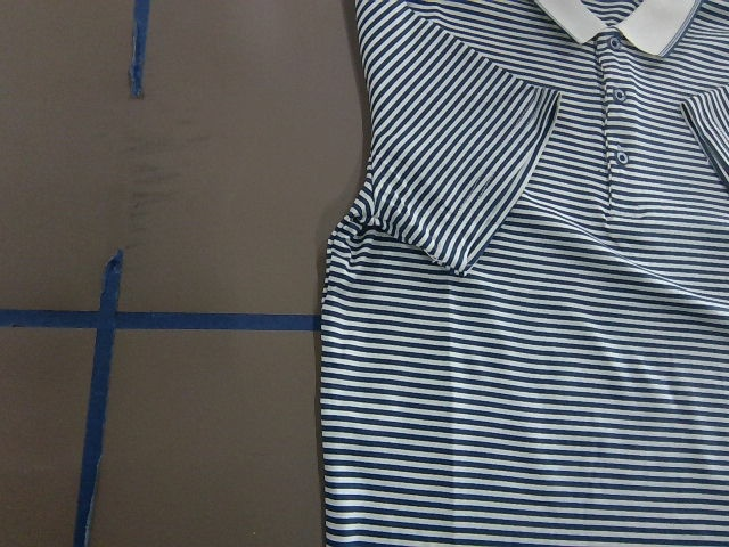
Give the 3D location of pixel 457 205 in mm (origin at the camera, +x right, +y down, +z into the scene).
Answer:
(63, -49, 364)

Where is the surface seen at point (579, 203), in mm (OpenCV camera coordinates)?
(155, -53, 383)

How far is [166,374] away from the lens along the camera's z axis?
30.7 cm

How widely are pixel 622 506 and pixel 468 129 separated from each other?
270 millimetres

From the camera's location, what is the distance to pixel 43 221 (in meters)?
0.316

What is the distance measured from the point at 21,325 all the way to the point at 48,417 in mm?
55

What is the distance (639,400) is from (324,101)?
0.965 feet

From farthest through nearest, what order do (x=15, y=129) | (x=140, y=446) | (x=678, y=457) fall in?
(x=678, y=457) > (x=15, y=129) > (x=140, y=446)

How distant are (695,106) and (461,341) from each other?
280 mm

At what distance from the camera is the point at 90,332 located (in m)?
0.305

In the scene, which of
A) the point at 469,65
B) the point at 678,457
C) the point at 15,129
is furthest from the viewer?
the point at 469,65

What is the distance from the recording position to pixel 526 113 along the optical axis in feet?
1.289

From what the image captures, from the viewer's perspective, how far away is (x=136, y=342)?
30.8 cm

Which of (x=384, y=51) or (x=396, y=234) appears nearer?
(x=396, y=234)

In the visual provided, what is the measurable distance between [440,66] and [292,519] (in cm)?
32.1

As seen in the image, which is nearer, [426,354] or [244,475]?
[244,475]

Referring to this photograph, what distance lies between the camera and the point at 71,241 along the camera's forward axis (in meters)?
0.316

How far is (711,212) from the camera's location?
0.400 m

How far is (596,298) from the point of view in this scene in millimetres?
365

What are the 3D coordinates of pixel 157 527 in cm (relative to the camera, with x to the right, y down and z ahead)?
(-11.2, 13.6, 28.7)

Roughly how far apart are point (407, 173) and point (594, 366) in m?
0.179

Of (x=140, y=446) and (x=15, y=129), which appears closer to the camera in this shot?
(x=140, y=446)

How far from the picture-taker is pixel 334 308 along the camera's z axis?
0.332 meters
